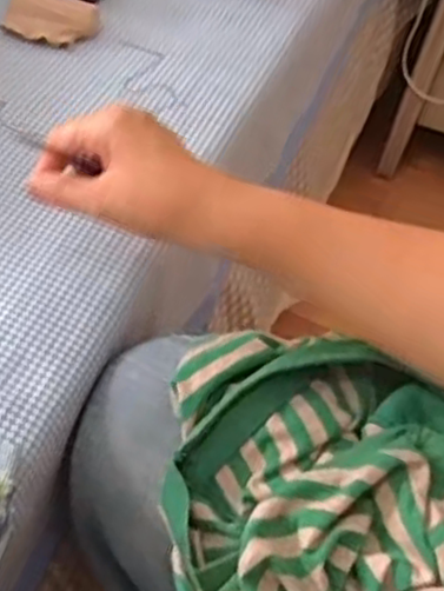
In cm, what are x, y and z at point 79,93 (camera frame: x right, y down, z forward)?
(-11.5, -16.3, 63.1)

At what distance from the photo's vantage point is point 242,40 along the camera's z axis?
2.383ft

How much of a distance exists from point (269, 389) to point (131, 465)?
91 millimetres

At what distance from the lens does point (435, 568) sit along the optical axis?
14.99 inches

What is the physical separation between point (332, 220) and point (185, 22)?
368 mm

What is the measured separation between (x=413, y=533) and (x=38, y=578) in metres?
0.26

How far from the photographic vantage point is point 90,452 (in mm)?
490

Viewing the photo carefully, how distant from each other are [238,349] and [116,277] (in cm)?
10.6

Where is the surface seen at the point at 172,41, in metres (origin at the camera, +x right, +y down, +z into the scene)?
(-0.044, -0.226, 0.701)

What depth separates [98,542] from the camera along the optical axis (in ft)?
1.74

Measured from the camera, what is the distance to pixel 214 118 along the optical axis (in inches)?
25.89

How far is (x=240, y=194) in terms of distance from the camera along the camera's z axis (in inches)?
17.42

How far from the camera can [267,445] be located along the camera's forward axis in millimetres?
452

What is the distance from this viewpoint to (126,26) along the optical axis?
2.297 feet

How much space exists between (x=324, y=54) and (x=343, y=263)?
1.595 ft

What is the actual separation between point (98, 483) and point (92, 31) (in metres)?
0.38

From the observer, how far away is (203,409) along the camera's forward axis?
1.496 feet

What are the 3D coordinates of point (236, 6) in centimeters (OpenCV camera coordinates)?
(1.3, -27.8, 76.1)
